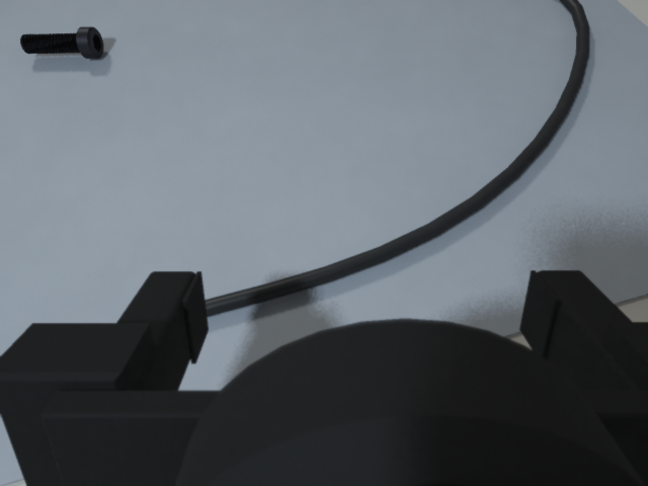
which is nearer, the bolt located at (66, 43) or pixel (473, 127) -> Pixel (473, 127) is the nearer one.
Along the viewing direction, how far away is pixel (415, 81)? Measure in cm. -> Roughly 23.8 centimetres from the viewpoint.
What is the direct line distance between the bolt located at (66, 43) and pixel (421, 110)? Measure in cm. -> 18.6 centimetres
Looking at this photo, what's the depth of pixel (234, 299)? Measure in cm. -> The camera is 17.1 centimetres from pixel (234, 299).
For this image, determine the depth of pixel (421, 110). Measure in cm. -> Pixel (421, 110) sits about 22.7 centimetres away.
Need to know if pixel (223, 85) is further from the camera than pixel (295, 233). Yes or no? -> Yes.
